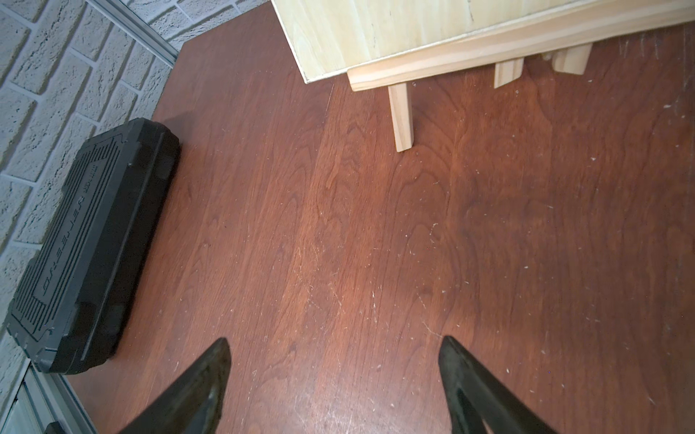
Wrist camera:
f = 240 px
So how far away from us is the spot at (194, 251) in this picture in cm? A rough figure will do. 35 centimeters
Tell me the distance between the camera and the spot at (150, 328). Give it in cm. A rough figure will do. 34 centimeters
What is the distance between the camera and the spot at (287, 81) in cm? A rough figure will do. 36 centimeters
The spot at (421, 341) — depth in cm? A rough figure will do. 18 centimeters
Say which is more distant from the camera: the spot at (117, 413) or the spot at (101, 178). The spot at (101, 178)
the spot at (132, 22) further than 100 centimeters from cam No
I'd like to know the distance between the spot at (421, 341) and the spot at (132, 22). Give it in cm. A rough figure will do. 87 centimeters
